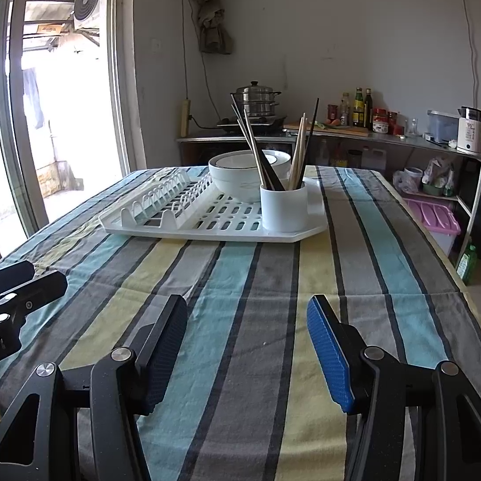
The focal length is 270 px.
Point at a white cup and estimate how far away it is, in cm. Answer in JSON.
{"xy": [284, 211], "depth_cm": 36.0}
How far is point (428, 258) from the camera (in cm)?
31.0
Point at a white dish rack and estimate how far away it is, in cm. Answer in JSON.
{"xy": [170, 217], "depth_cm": 40.1}
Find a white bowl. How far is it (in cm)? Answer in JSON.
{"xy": [233, 171], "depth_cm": 43.9}
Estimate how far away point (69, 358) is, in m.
0.20
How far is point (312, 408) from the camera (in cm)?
16.2
